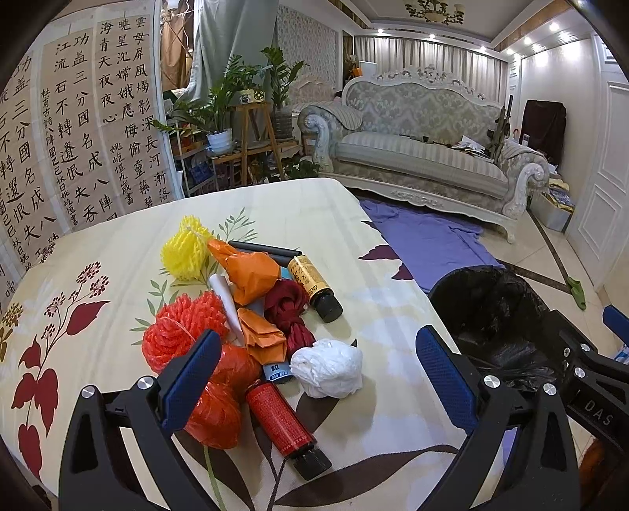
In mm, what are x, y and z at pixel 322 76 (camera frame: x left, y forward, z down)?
(-76, 3190, -3201)

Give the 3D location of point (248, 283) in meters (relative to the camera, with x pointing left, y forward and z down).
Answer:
(0.052, 0.174, 0.015)

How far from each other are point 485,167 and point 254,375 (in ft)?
5.61

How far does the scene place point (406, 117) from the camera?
172.0 centimetres

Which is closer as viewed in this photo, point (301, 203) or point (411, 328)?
point (411, 328)

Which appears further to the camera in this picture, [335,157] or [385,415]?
[335,157]

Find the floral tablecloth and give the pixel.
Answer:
(98, 244)

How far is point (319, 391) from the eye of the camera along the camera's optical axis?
13.9 centimetres

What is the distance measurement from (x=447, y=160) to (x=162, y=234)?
158.8 cm

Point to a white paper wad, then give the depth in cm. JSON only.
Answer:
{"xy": [328, 368], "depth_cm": 13.5}

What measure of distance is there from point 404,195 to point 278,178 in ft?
2.88

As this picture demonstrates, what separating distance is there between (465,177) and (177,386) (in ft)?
5.53

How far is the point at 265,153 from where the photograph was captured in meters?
1.38

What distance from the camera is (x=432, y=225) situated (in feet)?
4.79

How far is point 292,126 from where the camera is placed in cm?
134.0

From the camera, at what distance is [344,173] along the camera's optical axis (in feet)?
5.50

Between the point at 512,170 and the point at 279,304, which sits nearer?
the point at 279,304

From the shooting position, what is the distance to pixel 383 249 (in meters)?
0.28

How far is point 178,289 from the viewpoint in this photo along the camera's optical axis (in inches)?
9.07
